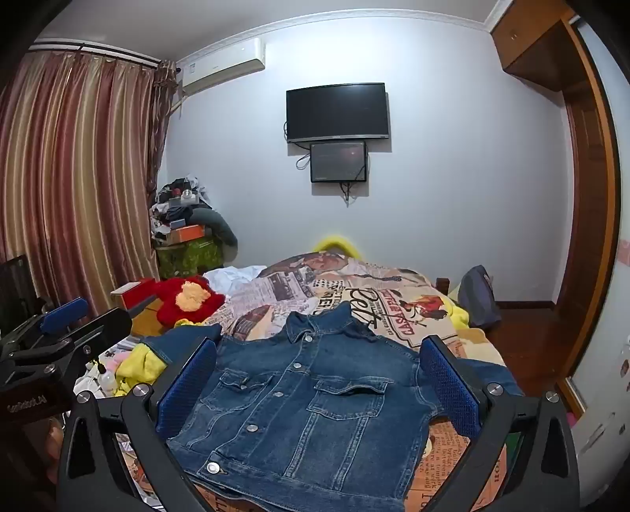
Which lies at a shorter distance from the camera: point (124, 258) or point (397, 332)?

point (397, 332)

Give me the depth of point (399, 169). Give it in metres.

approximately 1.55 metres

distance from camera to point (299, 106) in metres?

approximately 1.50 metres

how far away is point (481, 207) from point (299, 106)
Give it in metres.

approximately 1.54 metres

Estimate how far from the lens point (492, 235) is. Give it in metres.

approximately 1.50 metres

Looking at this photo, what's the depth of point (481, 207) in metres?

approximately 1.46 metres

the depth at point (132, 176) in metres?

approximately 1.46 metres

